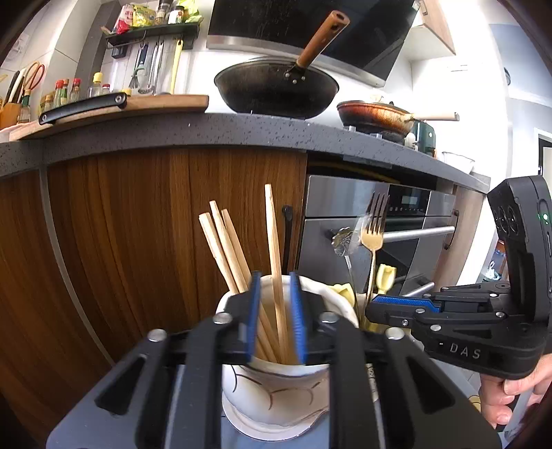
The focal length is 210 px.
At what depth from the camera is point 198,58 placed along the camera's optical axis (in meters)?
0.627

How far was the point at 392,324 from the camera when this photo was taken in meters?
0.127

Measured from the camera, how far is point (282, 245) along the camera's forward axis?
1.181ft

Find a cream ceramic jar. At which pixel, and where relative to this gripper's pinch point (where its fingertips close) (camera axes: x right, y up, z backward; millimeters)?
[276, 390], offset (2, -53, 41)

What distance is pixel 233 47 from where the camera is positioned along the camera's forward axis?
2.046ft

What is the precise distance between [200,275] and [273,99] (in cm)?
42.3

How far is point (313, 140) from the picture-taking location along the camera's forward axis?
293 millimetres

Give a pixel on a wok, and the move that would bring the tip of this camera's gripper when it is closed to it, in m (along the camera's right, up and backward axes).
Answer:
[276, 90], offset (0.007, 0.353, -0.293)

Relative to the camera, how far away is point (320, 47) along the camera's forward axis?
0.895ft

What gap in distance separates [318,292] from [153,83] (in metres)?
0.879

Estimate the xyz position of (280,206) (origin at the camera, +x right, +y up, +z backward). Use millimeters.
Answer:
(11, 32, -346)

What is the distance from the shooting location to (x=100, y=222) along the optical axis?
25.9cm

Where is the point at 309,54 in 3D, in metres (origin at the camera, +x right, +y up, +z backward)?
(0.069, 0.325, -0.299)

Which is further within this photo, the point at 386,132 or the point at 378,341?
the point at 386,132

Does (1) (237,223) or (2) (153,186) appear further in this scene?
(1) (237,223)

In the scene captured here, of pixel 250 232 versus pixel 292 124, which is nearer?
pixel 292 124

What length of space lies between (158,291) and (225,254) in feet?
0.957

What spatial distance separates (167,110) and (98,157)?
141 mm

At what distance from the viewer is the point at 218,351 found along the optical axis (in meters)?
0.064
